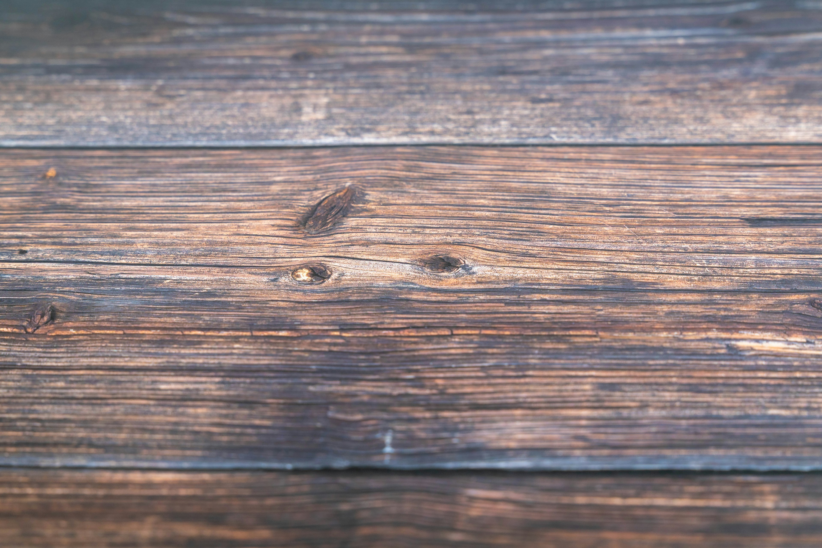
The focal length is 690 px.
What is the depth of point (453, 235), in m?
0.255
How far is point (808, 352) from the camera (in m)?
0.225
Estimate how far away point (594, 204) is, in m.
0.264
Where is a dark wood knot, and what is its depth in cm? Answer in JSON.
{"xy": [329, 210], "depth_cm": 26.4}
